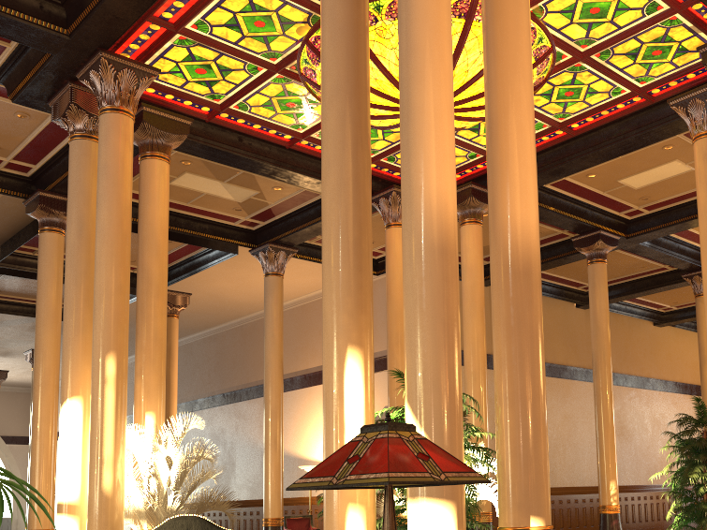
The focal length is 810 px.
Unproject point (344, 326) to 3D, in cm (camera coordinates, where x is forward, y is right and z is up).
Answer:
(550, -6, -41)

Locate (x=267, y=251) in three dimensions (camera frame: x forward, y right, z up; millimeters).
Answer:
(15342, -1557, 215)

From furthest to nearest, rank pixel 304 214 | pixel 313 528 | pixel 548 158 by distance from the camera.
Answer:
pixel 313 528 → pixel 304 214 → pixel 548 158

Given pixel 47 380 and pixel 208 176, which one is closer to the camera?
pixel 47 380

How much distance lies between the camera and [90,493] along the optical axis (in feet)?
26.9

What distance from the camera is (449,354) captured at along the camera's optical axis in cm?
481

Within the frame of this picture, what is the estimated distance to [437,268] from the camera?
16.2 ft

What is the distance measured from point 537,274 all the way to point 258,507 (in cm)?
1687

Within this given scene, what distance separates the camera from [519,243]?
5.53 metres

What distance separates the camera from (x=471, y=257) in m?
12.5

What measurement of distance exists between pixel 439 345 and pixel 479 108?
5.64 metres

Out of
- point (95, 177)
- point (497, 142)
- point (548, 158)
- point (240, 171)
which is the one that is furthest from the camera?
point (240, 171)

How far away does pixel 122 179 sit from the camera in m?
9.14

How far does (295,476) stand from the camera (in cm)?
1979

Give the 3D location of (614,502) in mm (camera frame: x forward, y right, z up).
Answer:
(13505, 4627, -4121)

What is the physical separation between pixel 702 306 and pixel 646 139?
7478mm

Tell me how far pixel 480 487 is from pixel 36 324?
701 cm

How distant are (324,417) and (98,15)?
17.1 feet

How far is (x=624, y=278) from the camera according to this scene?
1904cm

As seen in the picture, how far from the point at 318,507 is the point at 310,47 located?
12372 mm

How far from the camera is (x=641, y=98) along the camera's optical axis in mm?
10704

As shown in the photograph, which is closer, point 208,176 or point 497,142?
point 497,142

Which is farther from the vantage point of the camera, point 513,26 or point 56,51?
point 56,51
